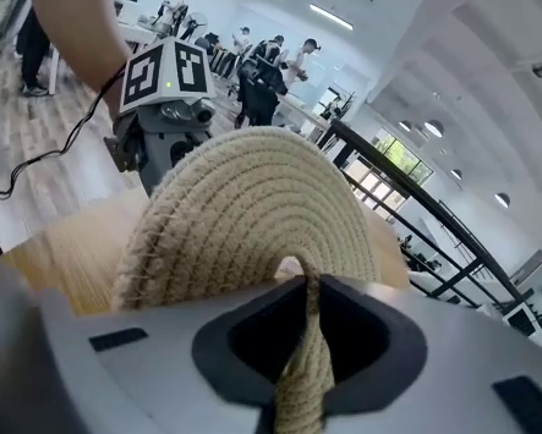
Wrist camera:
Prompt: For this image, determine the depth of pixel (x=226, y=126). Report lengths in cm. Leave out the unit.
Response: 261.2

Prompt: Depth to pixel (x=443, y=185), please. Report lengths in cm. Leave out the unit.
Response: 514.1

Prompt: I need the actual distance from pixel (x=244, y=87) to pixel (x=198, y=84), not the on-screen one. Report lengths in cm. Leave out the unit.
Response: 150.4

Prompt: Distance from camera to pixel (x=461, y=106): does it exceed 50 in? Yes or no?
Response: yes

